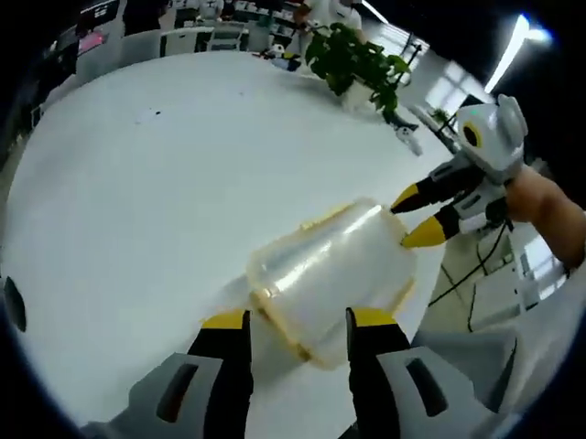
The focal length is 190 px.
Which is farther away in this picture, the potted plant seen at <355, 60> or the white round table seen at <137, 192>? potted plant
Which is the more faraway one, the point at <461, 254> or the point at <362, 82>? point at <461, 254>
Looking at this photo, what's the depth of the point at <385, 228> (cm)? 19.3
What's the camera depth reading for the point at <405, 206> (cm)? 21.7
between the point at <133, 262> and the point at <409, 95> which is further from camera point at <409, 95>
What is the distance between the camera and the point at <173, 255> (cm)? 16.9
